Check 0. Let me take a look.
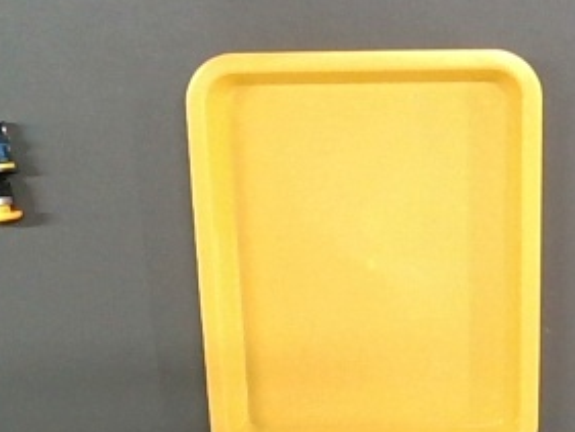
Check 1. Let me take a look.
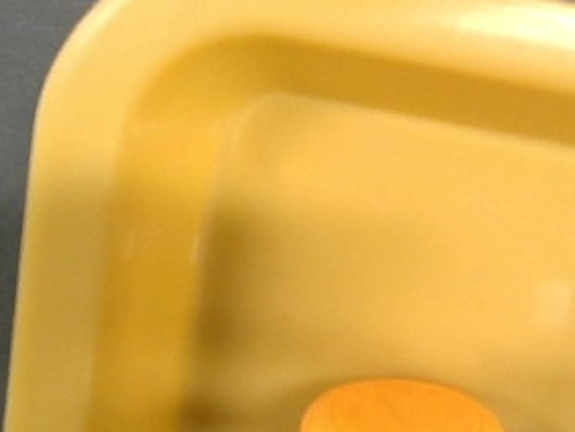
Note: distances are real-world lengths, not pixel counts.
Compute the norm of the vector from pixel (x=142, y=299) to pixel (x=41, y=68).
roughly 5.4 cm
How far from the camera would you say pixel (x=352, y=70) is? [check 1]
roughly 14.5 cm
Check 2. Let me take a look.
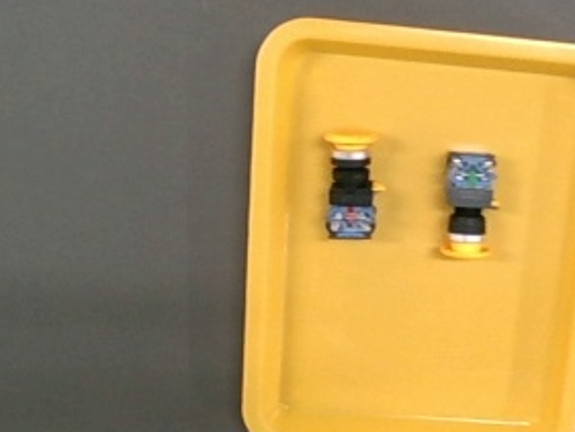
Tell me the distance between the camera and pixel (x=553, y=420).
roughly 61.6 cm
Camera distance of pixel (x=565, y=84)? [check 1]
roughly 13.2 cm
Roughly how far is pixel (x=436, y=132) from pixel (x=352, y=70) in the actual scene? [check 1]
roughly 2.5 cm
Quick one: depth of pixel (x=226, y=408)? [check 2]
roughly 66.5 cm
